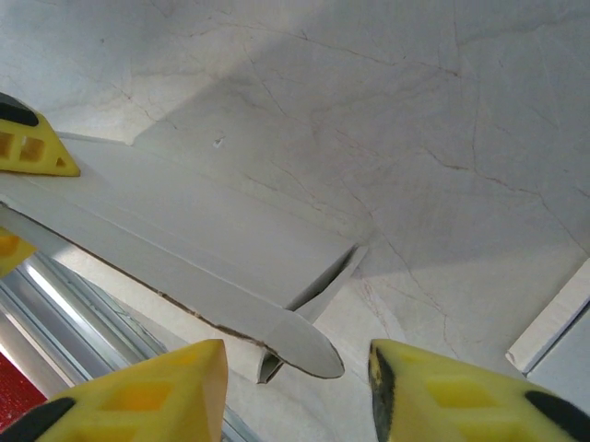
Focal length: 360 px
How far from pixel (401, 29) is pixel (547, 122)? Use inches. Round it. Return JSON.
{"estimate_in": 4}
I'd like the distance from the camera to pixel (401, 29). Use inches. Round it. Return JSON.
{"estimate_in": 9}
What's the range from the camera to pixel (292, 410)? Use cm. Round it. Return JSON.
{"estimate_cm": 26}
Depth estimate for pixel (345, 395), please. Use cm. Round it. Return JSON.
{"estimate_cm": 24}
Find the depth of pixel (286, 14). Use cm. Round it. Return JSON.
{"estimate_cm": 24}
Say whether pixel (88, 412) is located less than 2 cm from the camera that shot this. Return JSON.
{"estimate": false}
